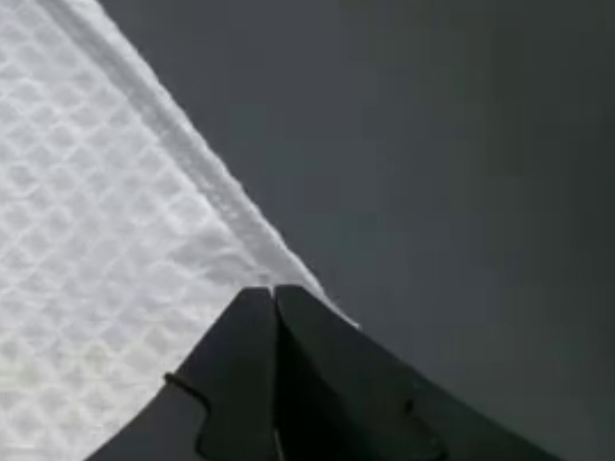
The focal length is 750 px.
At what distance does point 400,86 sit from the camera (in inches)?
7.76

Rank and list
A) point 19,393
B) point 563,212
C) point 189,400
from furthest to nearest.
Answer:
point 563,212
point 19,393
point 189,400

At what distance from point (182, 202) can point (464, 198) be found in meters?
0.071

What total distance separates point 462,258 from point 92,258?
90 mm

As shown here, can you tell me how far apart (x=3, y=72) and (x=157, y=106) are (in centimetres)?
4.1

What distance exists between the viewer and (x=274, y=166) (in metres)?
0.189

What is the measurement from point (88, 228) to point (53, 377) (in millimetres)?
36

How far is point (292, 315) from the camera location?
9.4 cm

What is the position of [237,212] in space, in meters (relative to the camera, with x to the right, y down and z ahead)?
(-0.018, -0.005, 0.184)

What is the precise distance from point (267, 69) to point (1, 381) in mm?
103

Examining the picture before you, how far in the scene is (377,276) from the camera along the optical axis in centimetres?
18.7

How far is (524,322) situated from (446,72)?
0.066 meters

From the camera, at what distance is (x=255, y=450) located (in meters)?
0.061

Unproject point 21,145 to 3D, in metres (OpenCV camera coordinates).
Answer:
(-0.072, -0.021, 0.177)

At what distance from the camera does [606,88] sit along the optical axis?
20.3cm

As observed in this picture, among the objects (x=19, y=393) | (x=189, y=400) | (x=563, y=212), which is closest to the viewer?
(x=189, y=400)

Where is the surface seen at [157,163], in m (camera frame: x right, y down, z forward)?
(-0.038, -0.017, 0.182)

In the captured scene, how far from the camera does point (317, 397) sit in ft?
0.259

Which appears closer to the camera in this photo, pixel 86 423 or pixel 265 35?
pixel 86 423

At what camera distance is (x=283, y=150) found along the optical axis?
190 mm

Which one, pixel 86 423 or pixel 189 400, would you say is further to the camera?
pixel 86 423

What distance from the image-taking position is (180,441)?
6.1cm
